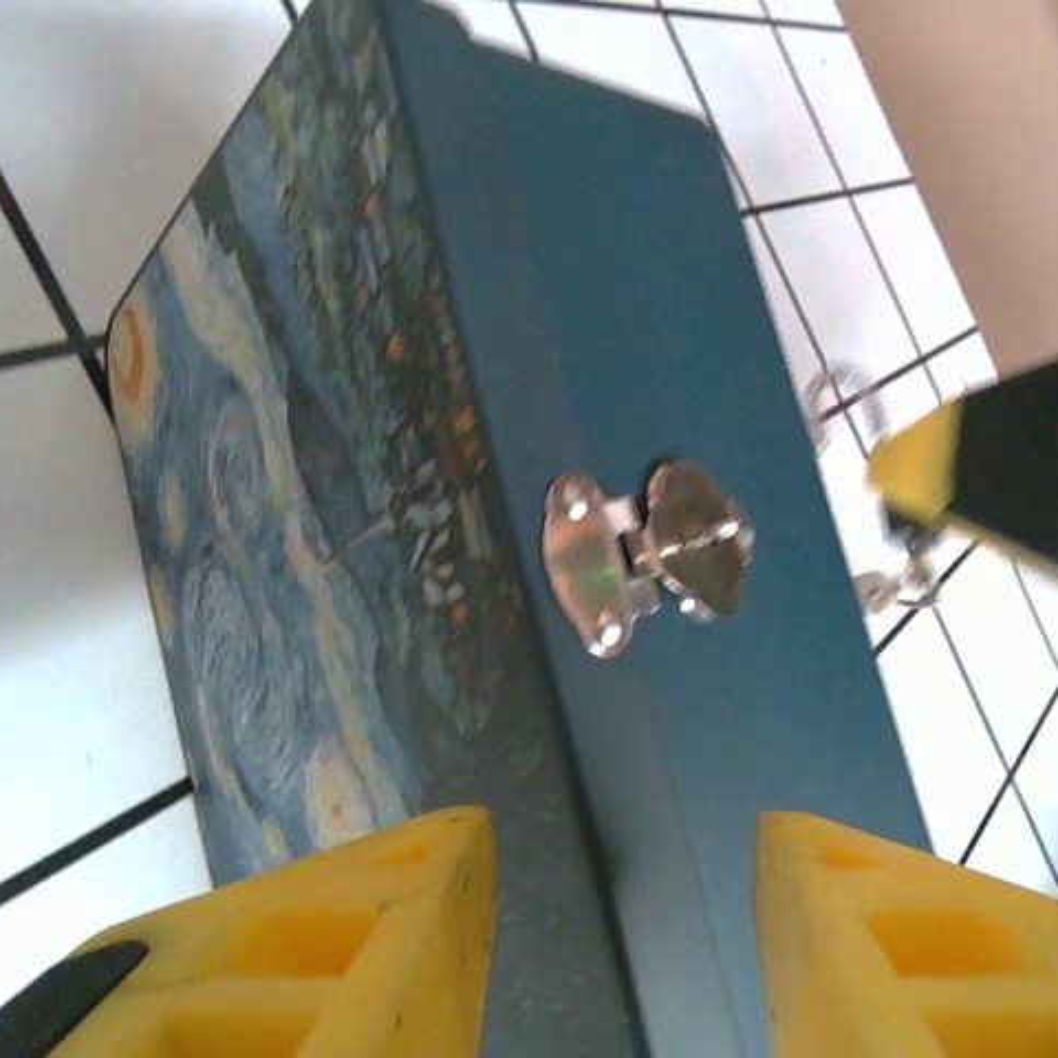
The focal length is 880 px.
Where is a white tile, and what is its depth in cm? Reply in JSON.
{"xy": [45, 728], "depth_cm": 17.5}
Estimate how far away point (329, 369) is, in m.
0.128
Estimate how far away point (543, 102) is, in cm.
13.1
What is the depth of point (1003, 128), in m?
0.548
